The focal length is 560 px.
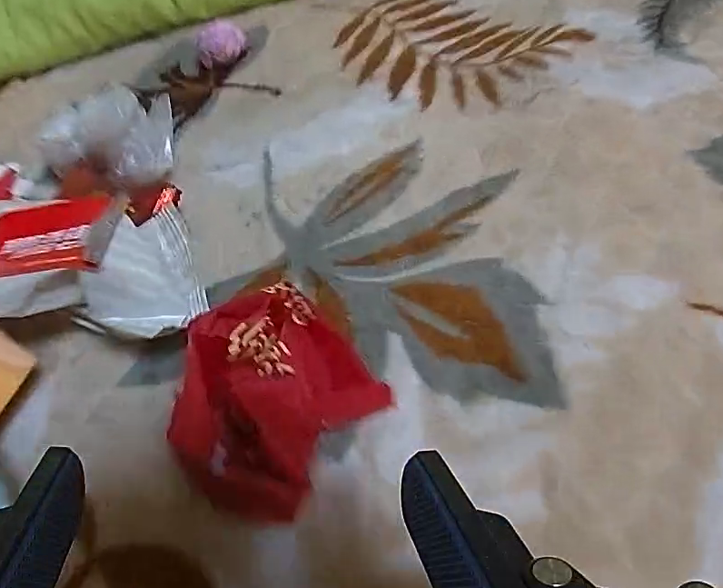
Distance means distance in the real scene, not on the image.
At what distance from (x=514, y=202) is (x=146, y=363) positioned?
16.0cm

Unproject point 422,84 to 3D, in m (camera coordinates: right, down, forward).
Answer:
(0.036, -0.110, 0.281)

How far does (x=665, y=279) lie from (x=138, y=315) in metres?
0.19

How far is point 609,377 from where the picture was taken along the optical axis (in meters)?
0.17

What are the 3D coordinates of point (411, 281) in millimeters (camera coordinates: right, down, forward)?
(19, -5, 206)

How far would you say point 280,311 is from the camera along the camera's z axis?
176mm

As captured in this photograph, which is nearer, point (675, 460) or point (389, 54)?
point (675, 460)

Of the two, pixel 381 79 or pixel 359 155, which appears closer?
pixel 359 155

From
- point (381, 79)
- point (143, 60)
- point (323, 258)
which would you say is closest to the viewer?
point (323, 258)

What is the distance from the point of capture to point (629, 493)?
14.8 cm

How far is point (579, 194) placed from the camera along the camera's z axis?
0.729 feet

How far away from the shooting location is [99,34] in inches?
13.68

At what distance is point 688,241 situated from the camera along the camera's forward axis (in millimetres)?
202

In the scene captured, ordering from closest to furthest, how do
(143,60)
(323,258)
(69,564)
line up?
(69,564), (323,258), (143,60)

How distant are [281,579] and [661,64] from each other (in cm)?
32.6

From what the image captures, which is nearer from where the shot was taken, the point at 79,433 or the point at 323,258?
the point at 79,433

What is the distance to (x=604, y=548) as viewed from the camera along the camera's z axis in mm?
140

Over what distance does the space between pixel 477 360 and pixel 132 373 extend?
4.92 inches

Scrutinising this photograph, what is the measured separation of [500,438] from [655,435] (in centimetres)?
5.3

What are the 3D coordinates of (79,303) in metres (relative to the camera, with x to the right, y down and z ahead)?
(-0.099, 0.003, 0.179)

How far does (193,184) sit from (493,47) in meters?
0.19

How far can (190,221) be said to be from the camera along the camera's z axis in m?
0.24

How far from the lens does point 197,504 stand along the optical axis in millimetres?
162
